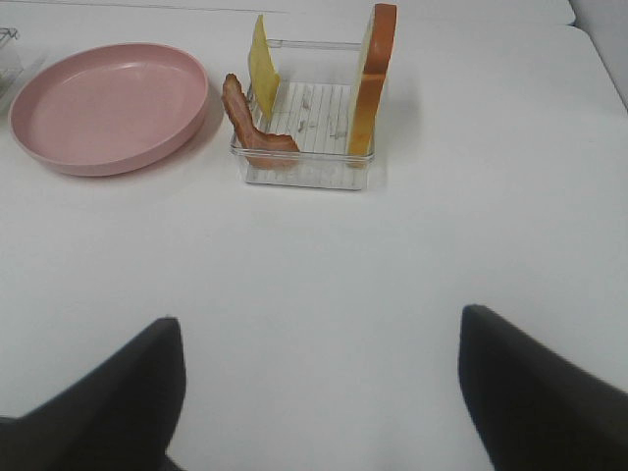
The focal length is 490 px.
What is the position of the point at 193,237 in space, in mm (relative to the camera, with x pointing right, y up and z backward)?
(-108, -18, -441)

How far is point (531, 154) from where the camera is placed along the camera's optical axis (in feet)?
1.653

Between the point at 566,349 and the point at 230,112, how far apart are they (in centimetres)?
33.6

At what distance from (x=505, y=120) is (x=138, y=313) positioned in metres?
0.420

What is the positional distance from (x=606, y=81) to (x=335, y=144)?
1.104 ft

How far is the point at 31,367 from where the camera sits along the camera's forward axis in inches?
14.48

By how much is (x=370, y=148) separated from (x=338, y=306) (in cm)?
15.7

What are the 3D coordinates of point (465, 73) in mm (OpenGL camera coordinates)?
(183, 174, -594)

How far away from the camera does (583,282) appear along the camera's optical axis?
1.336 ft

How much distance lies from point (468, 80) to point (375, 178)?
0.653ft

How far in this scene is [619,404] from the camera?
7.5 centimetres

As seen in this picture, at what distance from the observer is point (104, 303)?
401 millimetres

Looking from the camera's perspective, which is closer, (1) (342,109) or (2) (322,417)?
(2) (322,417)

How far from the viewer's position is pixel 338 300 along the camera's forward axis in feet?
1.306

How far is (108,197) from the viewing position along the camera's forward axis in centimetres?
47.5

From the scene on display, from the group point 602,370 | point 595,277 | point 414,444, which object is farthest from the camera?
point 595,277

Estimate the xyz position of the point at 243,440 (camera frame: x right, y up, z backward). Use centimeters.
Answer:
(-4.7, -14.9, -33.2)

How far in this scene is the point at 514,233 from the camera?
0.440 m

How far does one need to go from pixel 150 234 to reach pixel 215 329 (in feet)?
0.389

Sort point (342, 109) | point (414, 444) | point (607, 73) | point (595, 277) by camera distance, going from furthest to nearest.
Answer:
point (607, 73)
point (342, 109)
point (595, 277)
point (414, 444)

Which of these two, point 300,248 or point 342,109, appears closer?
point 300,248

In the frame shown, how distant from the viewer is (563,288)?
0.403 m

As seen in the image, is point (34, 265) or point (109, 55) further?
point (109, 55)
